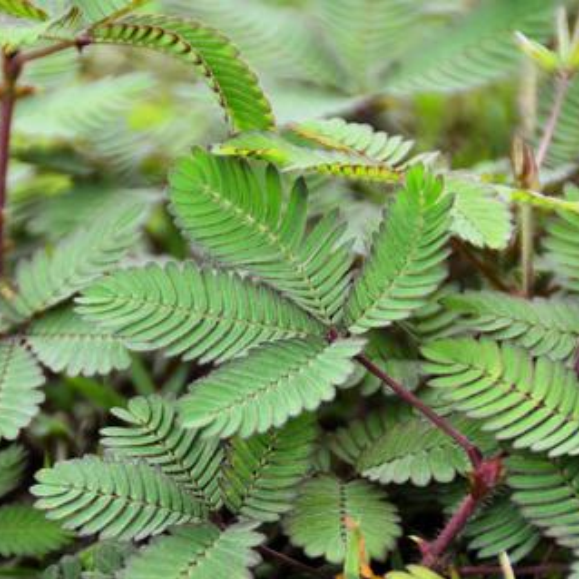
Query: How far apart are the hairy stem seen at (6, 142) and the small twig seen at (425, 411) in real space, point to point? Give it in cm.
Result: 11.9 cm
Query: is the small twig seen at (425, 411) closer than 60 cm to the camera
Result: yes
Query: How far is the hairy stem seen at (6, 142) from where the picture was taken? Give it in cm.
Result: 33.1 cm
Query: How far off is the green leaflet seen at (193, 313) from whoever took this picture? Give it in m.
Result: 0.277 m
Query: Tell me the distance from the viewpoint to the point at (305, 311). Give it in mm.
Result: 281 mm
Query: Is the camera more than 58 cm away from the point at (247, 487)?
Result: no
